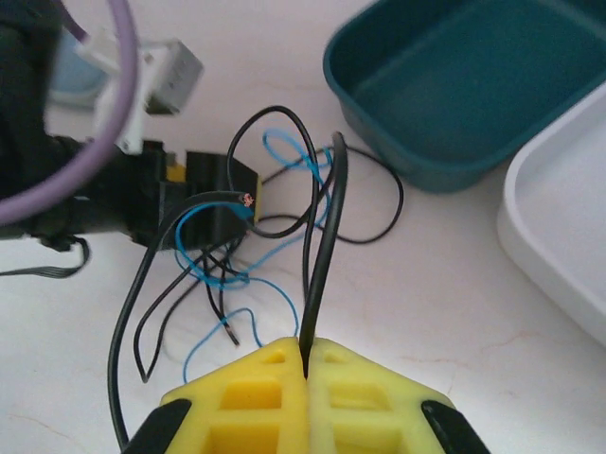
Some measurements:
Looking at this photo, what's the depth of the point at (x=215, y=384)? Answer in inches.
Answer: 2.7 inches
What is the direct line distance between the point at (x=215, y=384) and the point at (x=488, y=165)? Answer in inches.
Answer: 8.7 inches
How far are the point at (x=456, y=63) and the point at (x=159, y=99) from each other? Answer in inches.
Answer: 10.3 inches
Say which is more distant from the camera: the point at (x=69, y=266) or the point at (x=159, y=99).
Answer: the point at (x=69, y=266)
For this image, determine the depth of the point at (x=595, y=162). Answer in inches.
Answer: 11.0 inches
Let me know the depth of the point at (x=400, y=141). Answer in inches.
Answer: 12.5 inches
